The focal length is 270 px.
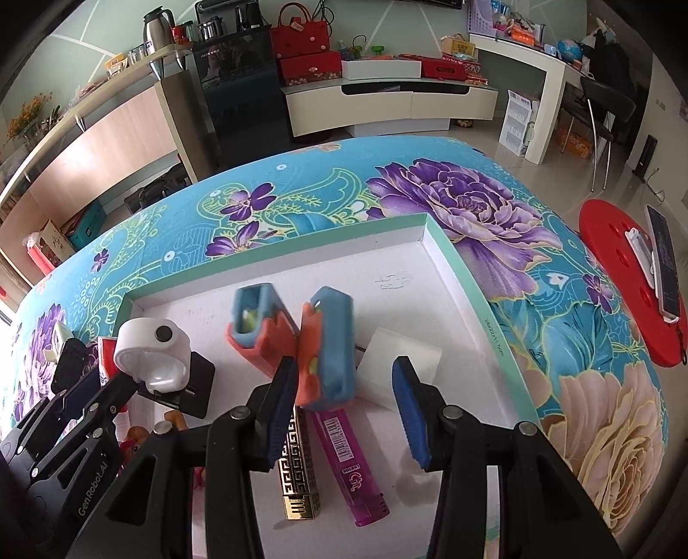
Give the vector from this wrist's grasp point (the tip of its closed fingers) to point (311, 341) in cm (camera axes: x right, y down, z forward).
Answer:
(-1.7, -1.3, 0.6)

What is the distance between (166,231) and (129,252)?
0.209 feet

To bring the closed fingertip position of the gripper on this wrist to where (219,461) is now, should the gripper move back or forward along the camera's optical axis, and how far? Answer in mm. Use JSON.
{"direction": "back", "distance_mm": 76}

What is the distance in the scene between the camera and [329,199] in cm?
26.4

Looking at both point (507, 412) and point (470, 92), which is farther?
point (470, 92)

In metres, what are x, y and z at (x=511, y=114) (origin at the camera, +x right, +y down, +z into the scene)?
(1.008, -1.086, 1.047)

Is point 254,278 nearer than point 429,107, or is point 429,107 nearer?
point 254,278

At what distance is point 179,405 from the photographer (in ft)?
0.429

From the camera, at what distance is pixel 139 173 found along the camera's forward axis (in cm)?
109.7

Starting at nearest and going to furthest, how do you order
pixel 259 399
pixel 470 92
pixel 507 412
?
pixel 259 399 → pixel 507 412 → pixel 470 92

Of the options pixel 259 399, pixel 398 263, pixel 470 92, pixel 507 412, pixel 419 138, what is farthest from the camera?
pixel 470 92

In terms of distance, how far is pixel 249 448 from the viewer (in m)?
0.064

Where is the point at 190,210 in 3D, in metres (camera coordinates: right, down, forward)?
(-0.192, -0.109, 0.281)

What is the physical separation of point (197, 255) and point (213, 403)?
157 mm

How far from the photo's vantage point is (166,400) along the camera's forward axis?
0.131 meters

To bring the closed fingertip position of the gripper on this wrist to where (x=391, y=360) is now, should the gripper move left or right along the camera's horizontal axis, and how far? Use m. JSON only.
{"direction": "right", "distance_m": 0.026}

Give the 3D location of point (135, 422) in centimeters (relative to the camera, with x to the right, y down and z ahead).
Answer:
(-17.1, 10.5, 14.9)

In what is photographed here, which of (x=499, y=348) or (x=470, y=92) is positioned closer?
(x=499, y=348)

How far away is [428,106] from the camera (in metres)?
1.113

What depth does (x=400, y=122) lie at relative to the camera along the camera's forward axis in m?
1.209

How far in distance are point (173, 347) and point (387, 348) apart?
0.123m

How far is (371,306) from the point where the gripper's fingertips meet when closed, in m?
0.072

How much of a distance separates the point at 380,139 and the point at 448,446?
1.258ft

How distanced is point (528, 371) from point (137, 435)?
27.4cm

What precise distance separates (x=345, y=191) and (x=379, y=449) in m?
0.244

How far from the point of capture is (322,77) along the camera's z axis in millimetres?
990

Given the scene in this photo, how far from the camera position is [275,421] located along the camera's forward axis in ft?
0.251
